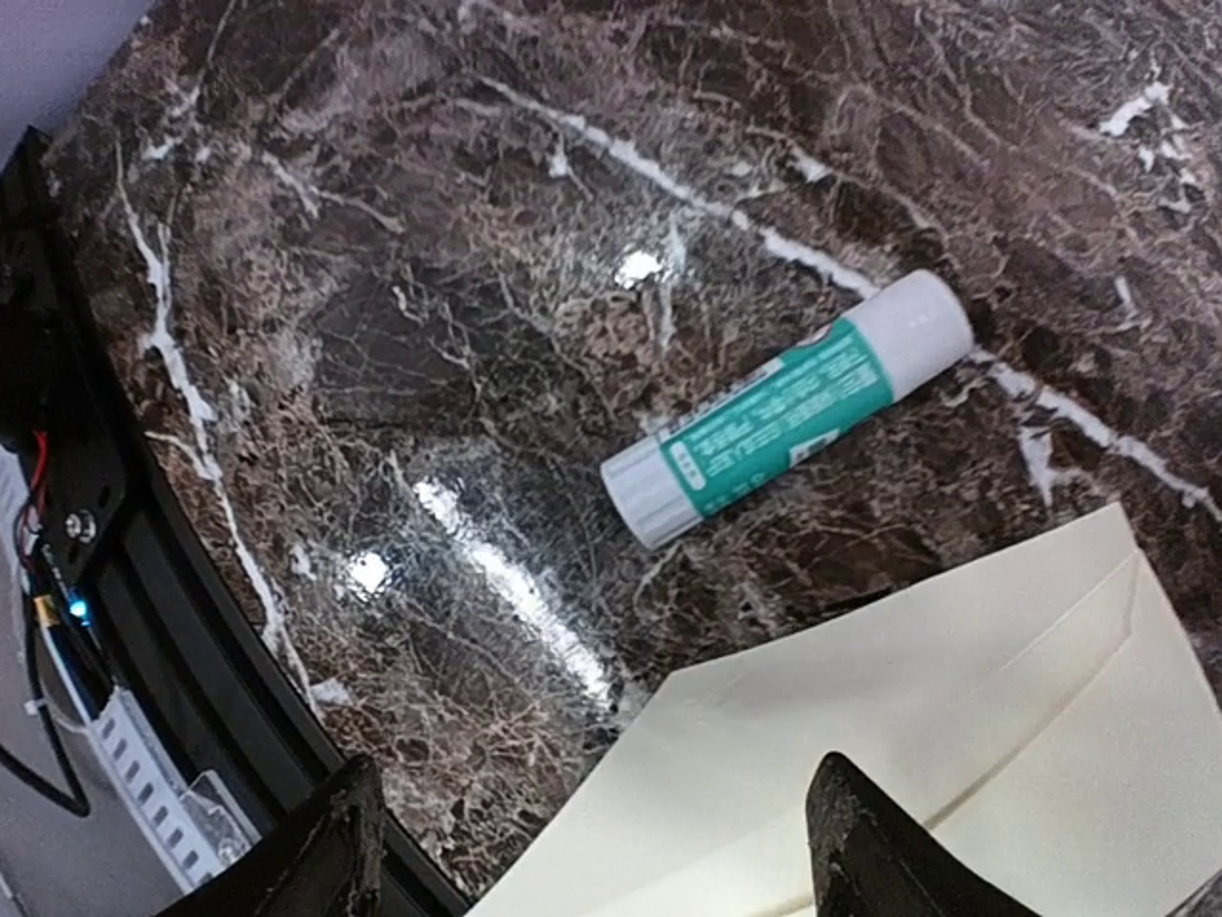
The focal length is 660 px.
- Would taping a card over the left half of the image leave the envelope mostly uncovered?
- Yes
- Would the envelope appear on the right or left if this photo were shown mirrored?
- Left
